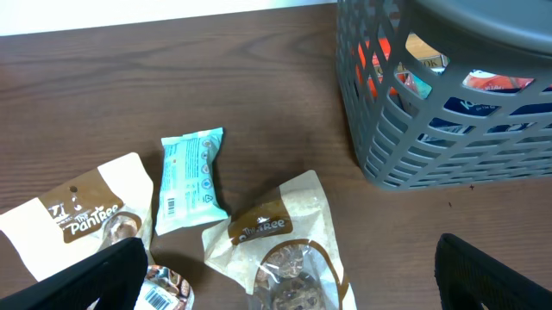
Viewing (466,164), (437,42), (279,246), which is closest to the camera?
(437,42)

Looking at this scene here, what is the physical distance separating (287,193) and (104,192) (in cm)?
20.9

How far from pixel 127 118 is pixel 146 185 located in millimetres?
157

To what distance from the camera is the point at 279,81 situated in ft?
1.44

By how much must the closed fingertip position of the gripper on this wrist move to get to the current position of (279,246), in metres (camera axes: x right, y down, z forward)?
(0.002, 0.059, 0.189)

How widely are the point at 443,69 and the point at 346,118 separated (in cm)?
25.5

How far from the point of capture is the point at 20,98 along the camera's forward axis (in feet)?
1.48

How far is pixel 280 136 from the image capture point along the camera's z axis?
0.39 m

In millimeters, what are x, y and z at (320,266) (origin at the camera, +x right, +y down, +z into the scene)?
(43, 113, 285)

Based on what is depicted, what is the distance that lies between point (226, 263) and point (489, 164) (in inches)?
10.22

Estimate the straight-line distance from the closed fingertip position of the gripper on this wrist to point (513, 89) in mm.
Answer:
137

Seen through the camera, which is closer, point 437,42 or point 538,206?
point 437,42

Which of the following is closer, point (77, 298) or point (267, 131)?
point (77, 298)

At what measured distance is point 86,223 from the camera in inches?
12.43

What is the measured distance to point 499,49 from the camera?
0.340ft

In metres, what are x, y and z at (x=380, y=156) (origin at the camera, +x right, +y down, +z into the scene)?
(0.096, 0.001, 0.262)

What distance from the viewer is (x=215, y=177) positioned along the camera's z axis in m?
0.37

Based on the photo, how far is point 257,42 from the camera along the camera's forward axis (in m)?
0.48

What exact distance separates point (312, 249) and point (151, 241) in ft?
0.64

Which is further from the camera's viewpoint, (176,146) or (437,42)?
(176,146)

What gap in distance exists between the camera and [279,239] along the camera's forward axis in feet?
0.94

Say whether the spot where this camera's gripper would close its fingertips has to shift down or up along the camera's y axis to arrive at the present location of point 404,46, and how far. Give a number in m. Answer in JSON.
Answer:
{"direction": "up", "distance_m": 0.092}

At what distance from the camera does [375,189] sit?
0.35m

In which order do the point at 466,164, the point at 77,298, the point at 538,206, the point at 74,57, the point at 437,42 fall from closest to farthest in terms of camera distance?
1. the point at 77,298
2. the point at 437,42
3. the point at 466,164
4. the point at 538,206
5. the point at 74,57

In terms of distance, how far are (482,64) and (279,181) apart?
10.66 inches

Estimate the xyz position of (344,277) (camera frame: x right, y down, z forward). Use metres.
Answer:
(0.067, 0.123, 0.280)

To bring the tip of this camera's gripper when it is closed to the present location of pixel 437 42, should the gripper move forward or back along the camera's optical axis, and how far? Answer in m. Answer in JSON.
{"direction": "forward", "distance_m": 0.028}
